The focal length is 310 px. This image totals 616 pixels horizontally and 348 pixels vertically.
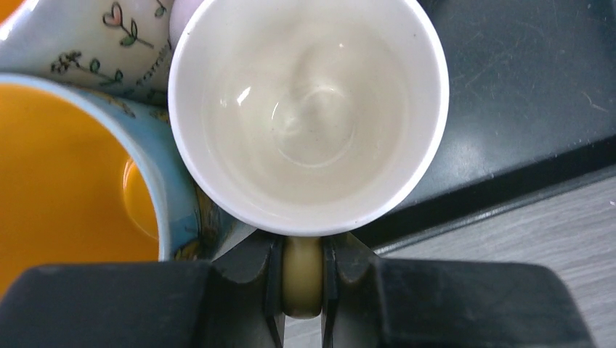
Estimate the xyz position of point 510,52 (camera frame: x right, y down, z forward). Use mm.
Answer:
(118, -72, 180)

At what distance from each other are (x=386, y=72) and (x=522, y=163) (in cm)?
12.9

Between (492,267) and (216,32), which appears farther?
(216,32)

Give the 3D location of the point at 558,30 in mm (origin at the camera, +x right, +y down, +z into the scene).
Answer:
(144, -84, 178)

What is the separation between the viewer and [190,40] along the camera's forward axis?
0.09m

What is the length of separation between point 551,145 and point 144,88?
0.721 ft

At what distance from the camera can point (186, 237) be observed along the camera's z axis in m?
0.09

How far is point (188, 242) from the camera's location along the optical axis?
9.1cm

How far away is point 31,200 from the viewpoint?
0.12 meters

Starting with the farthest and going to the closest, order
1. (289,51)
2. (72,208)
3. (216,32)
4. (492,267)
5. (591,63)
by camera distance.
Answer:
(591,63)
(72,208)
(289,51)
(216,32)
(492,267)

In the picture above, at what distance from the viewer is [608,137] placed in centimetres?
18.0

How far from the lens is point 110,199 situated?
0.564 feet

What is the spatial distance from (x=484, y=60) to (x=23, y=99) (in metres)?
0.21

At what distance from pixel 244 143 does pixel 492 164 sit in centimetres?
15.0

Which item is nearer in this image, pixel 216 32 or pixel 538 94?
pixel 216 32

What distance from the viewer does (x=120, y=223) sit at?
0.18 meters

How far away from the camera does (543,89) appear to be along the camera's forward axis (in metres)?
0.18

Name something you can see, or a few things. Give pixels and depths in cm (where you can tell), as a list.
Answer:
- cream-yellow cup (309, 117): 13.5 cm
- blue patterned cup (73, 167)
